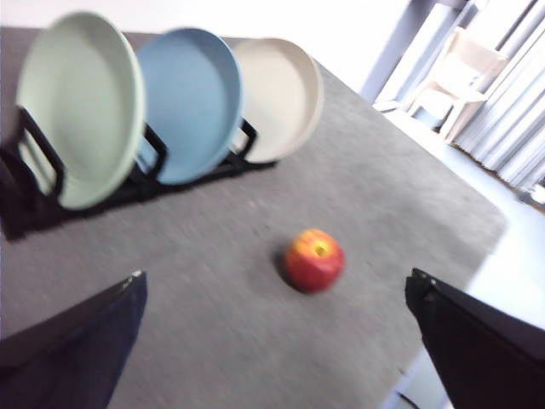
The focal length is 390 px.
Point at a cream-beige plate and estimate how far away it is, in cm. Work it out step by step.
Location: (281, 95)
Endpoints: (273, 38), (288, 155)
Size in pixels = sqrt((288 - 273)^2 + (155 - 38)^2) = 118 px
Physical size: about 19.8 cm
Distance = focal length * physical size / size in pixels = 390 * 19.8 / 118 = 65.4 cm
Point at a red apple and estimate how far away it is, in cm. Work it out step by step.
Location: (314, 260)
Endpoints: (294, 287), (331, 237)
Size in pixels = sqrt((331 - 294)^2 + (287 - 237)^2) = 62 px
Physical size: about 7.8 cm
Distance = focal length * physical size / size in pixels = 390 * 7.8 / 62 = 49.1 cm
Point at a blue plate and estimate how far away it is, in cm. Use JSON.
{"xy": [192, 97], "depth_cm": 51.6}
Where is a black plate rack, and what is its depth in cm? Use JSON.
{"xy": [25, 192], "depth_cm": 41.4}
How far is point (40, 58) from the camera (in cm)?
44.5
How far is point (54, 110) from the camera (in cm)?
45.5
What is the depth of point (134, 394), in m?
0.337
